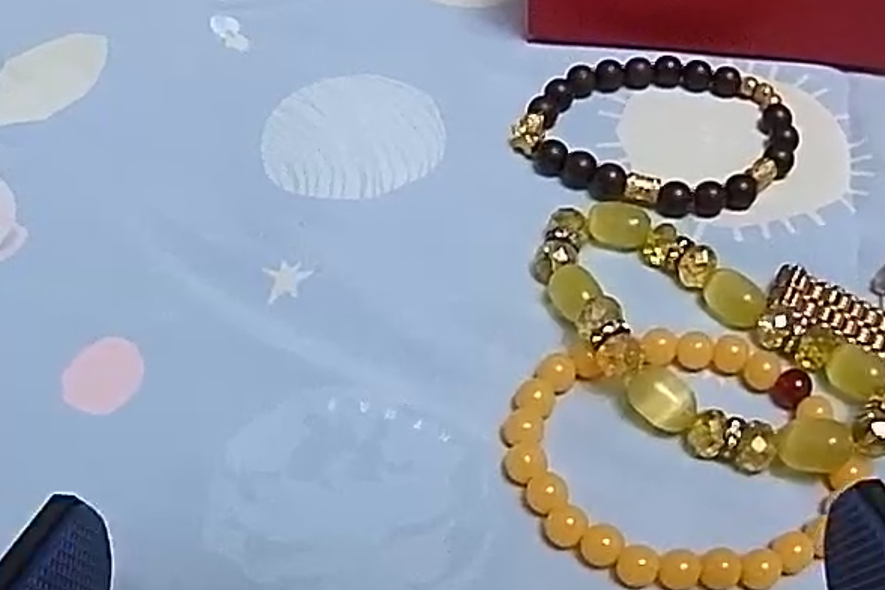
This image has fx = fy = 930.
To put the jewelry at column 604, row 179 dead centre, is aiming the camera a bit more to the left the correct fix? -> No.
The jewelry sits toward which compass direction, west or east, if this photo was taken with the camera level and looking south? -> West.
